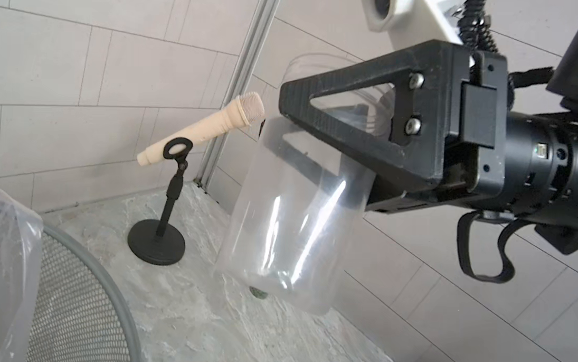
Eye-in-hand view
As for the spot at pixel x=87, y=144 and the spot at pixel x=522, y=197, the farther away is the spot at pixel x=87, y=144.
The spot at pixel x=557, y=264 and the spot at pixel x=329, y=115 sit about 63.4 cm from each other.
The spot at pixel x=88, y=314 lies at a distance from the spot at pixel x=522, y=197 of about 27.0 cm.
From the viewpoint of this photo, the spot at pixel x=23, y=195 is 55.6 cm away.
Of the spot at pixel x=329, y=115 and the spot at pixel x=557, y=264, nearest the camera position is the spot at pixel x=329, y=115.
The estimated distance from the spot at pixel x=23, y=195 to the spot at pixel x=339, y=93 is 61.2 cm.
